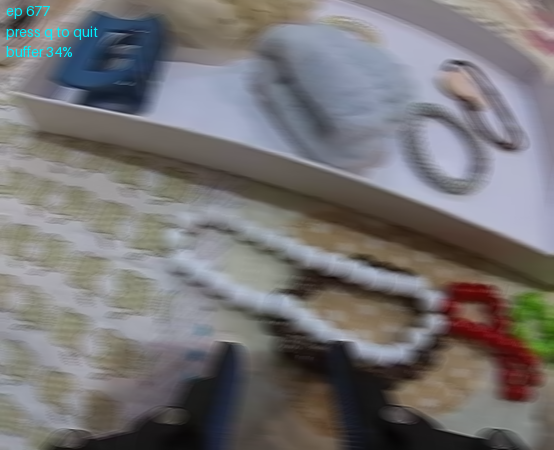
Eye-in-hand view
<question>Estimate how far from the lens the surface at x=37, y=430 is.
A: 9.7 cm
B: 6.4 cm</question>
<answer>A</answer>
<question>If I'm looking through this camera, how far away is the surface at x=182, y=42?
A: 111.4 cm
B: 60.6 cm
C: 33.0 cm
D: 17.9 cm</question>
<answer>D</answer>
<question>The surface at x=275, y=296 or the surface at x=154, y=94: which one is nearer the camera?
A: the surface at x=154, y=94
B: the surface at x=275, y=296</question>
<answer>B</answer>
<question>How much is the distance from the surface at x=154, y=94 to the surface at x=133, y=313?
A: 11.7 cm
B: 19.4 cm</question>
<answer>A</answer>
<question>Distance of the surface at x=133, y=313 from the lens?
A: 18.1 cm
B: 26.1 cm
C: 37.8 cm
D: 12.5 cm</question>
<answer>D</answer>
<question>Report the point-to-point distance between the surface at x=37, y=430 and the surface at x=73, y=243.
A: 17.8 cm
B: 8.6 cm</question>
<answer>B</answer>
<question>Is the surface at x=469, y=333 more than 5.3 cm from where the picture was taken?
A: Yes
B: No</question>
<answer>A</answer>
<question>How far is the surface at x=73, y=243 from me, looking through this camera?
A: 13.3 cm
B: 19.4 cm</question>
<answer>A</answer>
